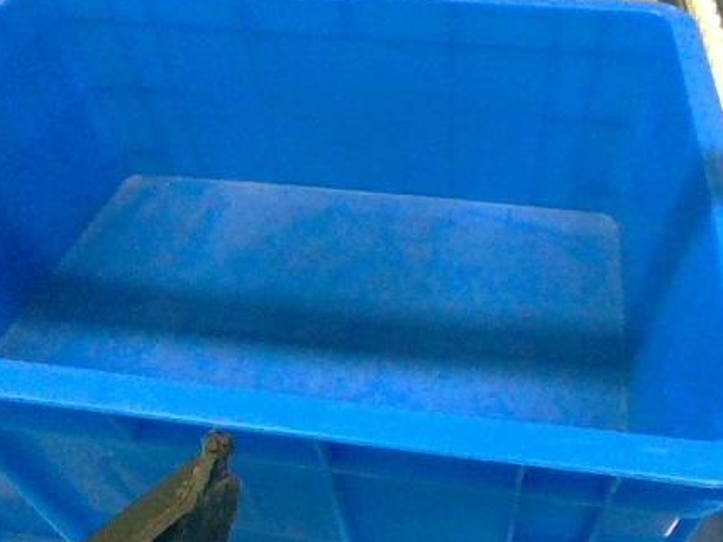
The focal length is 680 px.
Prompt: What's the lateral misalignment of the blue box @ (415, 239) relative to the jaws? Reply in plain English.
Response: In the left-right direction, the blue box @ (415, 239) is displaced from the claw by 4.2 centimetres left.

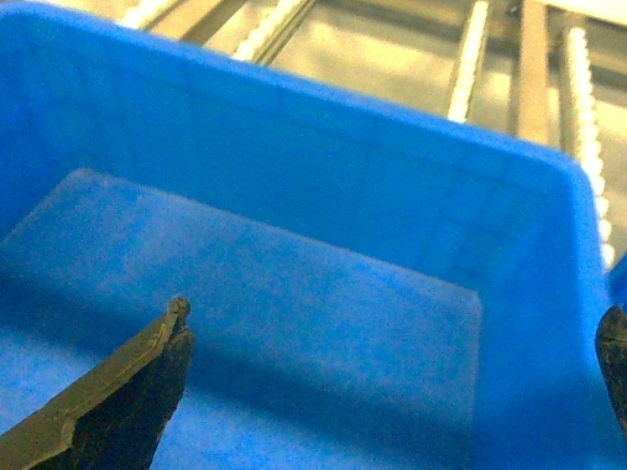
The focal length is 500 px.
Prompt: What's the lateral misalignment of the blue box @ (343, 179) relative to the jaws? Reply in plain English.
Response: In the left-right direction, the blue box @ (343, 179) is displaced from the claw by 1.8 centimetres left.

